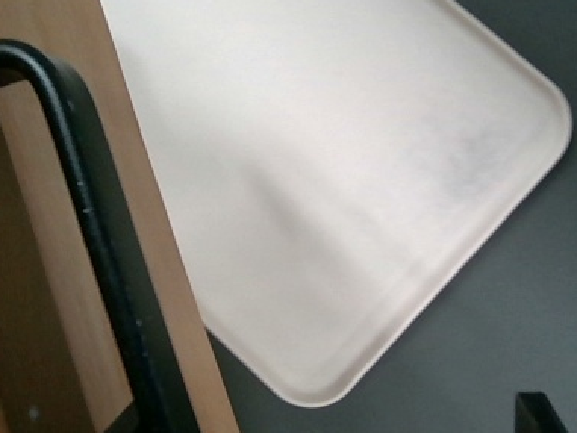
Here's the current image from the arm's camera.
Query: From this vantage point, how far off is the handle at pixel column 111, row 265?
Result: 134 mm
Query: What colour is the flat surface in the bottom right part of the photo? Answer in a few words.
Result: Dark grey
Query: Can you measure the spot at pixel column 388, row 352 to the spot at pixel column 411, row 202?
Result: 101 mm
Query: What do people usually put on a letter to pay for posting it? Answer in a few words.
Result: A postage stamp
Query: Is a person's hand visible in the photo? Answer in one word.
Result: No
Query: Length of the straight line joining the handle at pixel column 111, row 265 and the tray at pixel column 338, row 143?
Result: 271 mm
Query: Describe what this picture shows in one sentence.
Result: A pale tray with rounded corners lies on a dark grey surface, partly hidden by a wooden-looking object with a black handle on the left.
